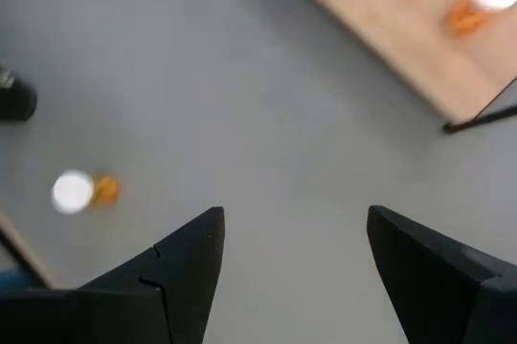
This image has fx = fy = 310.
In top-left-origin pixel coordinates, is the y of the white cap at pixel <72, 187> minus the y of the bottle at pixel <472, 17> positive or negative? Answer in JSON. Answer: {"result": "positive"}
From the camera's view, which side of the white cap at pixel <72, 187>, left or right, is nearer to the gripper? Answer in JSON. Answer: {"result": "right"}
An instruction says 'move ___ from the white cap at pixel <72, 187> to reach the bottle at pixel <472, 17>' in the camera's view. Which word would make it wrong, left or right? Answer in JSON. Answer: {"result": "left"}
